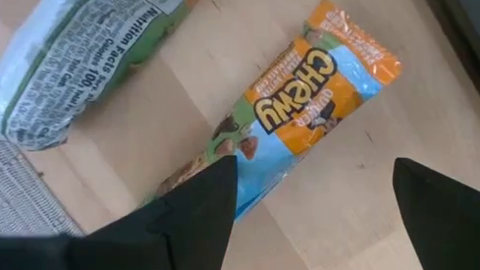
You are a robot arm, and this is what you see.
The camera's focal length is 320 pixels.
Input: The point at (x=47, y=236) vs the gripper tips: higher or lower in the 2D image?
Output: Lower.
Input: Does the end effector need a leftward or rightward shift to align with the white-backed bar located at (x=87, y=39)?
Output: Left.
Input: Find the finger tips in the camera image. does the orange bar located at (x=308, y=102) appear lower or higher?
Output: Higher.
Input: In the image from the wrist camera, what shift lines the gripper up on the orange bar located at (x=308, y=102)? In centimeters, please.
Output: Left 0.3 centimeters / up 2.4 centimeters.
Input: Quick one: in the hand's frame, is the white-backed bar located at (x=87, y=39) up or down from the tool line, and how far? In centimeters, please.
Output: Up 4.4 centimeters.
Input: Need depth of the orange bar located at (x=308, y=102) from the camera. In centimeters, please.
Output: Around 10.3 centimeters.
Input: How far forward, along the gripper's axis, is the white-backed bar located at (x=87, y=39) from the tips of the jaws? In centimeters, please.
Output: Around 0.7 centimeters.
